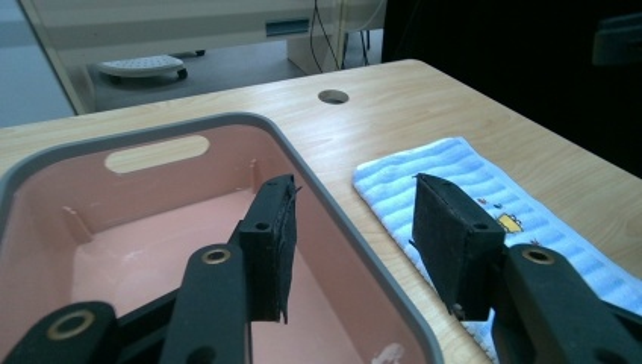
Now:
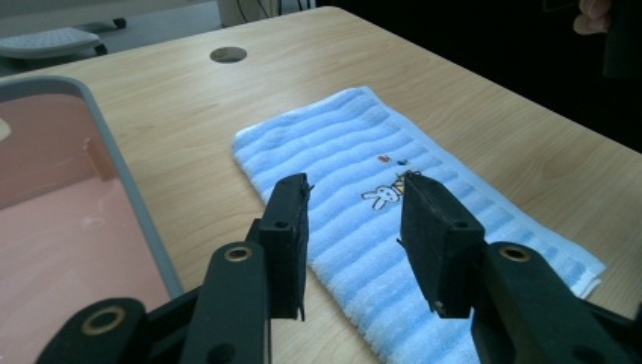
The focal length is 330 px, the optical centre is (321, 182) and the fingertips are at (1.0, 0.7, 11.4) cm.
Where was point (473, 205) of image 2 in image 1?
[563, 250]
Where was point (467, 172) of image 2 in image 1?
[556, 220]
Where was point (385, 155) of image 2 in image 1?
[482, 198]
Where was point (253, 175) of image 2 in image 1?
[374, 202]
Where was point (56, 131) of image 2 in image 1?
[235, 151]
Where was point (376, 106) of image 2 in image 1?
[471, 156]
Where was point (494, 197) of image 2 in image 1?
[583, 245]
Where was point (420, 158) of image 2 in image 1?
[513, 204]
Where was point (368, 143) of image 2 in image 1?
[467, 186]
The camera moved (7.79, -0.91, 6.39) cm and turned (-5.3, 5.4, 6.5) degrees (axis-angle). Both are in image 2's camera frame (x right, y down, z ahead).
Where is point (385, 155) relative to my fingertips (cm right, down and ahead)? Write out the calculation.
Match in image 1: (482, 198)
Lens distortion: small
Corrected for the turn = (482, 198) rotated by (5.3, -5.4, -6.5) degrees = (444, 152)
Parallax in x = 444 - 385 = 59 px
Pixels from centre = 444 - 321 = 123 px
Depth = (focal length × move right - pixels from centre × move ahead) / parallax = (330 × 7.79 - 123 × 6.39) / 59 = (2570.7 - 785.97) / 59 = 1784.73 / 59 = 30.2 cm
Right of the camera = (x - centre x) × depth / focal length = (385 - 321) × 30.2 / 330 = 5.9 cm
Down from the camera = (y - centre y) × depth / focal length = (155 - 182) × 30.2 / 330 = -2.5 cm
From the fingertips = (right, down, depth) - fingertips = (5.9, -2.5, 30.2) - (1.0, 0.7, 11.4) = (4.9, -3.2, 18.8) cm
Would the fingertips close on that exact spot? no
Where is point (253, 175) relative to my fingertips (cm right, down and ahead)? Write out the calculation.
Match in image 1: (374, 202)
Lens distortion: small
Corrected for the turn = (374, 202) rotated by (5.3, -5.4, -6.5) degrees = (343, 167)
Parallax in x = 343 - 253 = 90 px
Pixels from centre = 343 - 321 = 22 px
Depth = (focal length × move right - pixels from centre × move ahead) / parallax = (330 × 7.79 - 22 × 6.39) / 90 = (2570.7 - 140.58) / 90 = 2430.12 / 90 = 27.0 cm
Right of the camera = (x - centre x) × depth / focal length = (253 - 321) × 27.0 / 330 = -5.6 cm
Down from the camera = (y - centre y) × depth / focal length = (175 - 182) × 27.0 / 330 = -0.6 cm
From the fingertips = (right, down, depth) - fingertips = (-5.6, -0.6, 27.0) - (1.0, 0.7, 11.4) = (-6.6, -1.3, 15.6) cm
Would the fingertips close on that exact spot? no
